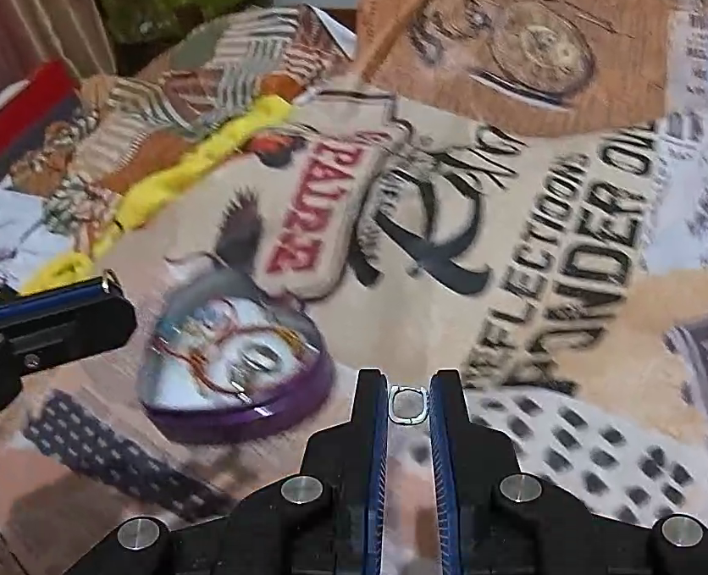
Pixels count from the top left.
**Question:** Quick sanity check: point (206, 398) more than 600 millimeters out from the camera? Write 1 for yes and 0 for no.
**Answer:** 0

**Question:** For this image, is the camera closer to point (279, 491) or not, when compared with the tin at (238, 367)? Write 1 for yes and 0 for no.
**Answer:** 1

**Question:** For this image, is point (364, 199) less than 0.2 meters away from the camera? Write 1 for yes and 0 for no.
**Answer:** 0

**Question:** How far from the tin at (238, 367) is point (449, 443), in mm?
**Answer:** approx. 192 millimeters

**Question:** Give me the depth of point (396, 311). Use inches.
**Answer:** approx. 11.8 inches

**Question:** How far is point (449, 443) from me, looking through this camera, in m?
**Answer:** approx. 0.093 meters

